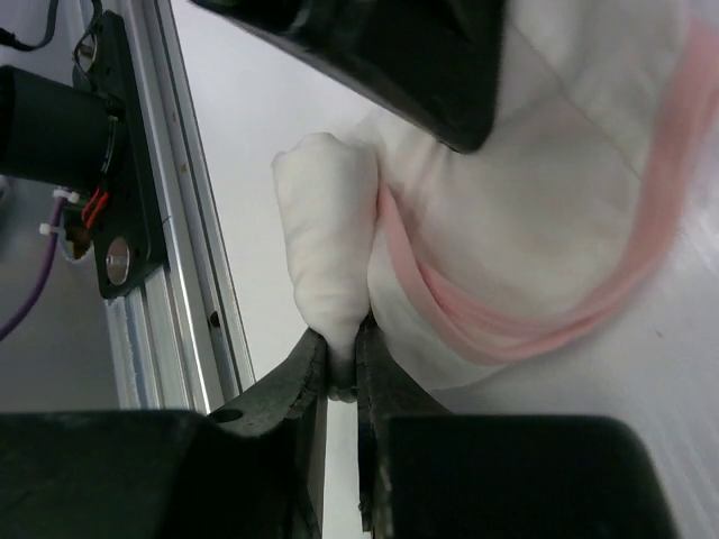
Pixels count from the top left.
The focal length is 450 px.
Prompt: how about the spot at x=351, y=44, is it farther than 6 centimetres from the camera
Return a boolean.
Response: True

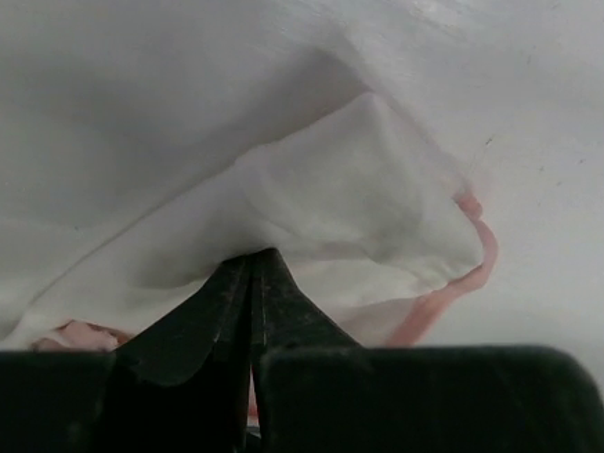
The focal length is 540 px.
Prompt: how about the spot at x=21, y=91, is it farther than 20 centimetres from the camera
Return a boolean.
Response: False

